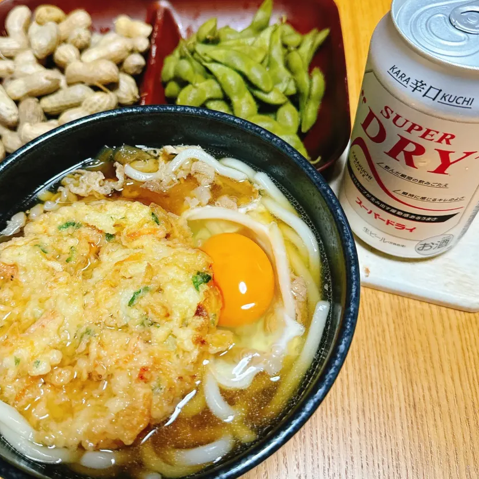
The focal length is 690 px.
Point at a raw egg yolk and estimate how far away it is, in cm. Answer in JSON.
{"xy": [240, 277], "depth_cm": 28.7}
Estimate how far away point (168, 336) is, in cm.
26.6
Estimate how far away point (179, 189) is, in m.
0.320
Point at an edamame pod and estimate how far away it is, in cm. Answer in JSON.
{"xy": [299, 78], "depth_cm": 38.8}
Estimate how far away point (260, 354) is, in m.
0.279
